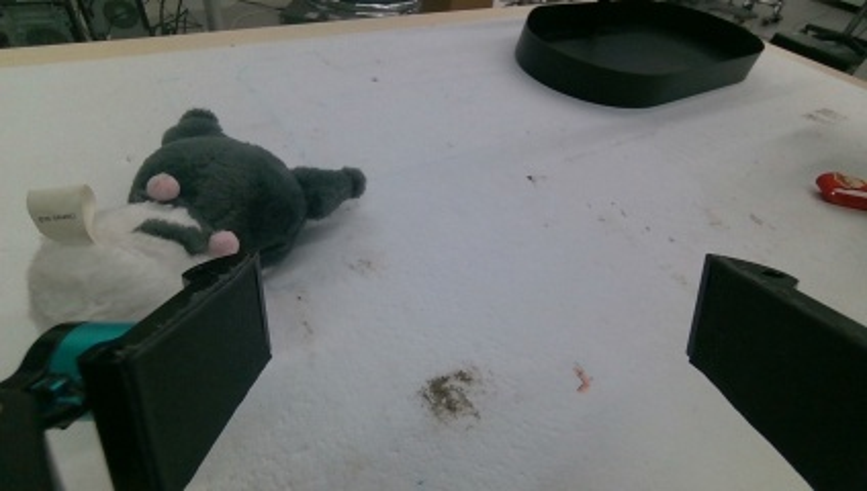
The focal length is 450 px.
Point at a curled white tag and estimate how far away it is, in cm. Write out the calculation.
Pixel: (62, 207)
Opposite edges: (31, 213), (93, 213)
Size in pixels = 93 - 31 = 62 px
Actual size ≈ 1.7 cm
Distance = focal length × actual size / size in pixels = 450 × 1.7 / 62 = 12.3 cm
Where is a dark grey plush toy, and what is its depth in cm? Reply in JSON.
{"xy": [250, 199], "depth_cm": 16.8}
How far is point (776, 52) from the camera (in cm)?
55.8
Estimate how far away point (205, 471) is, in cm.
14.1
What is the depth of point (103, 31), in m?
1.278
